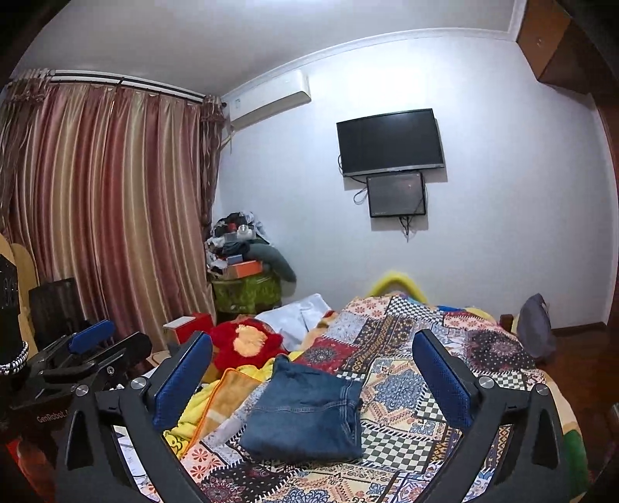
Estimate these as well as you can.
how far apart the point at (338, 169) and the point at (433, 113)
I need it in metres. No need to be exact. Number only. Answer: 0.9
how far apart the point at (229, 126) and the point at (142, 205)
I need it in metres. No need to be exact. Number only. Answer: 1.3
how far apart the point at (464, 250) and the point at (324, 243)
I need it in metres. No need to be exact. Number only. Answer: 1.1
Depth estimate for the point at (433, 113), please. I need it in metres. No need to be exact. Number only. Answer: 1.3
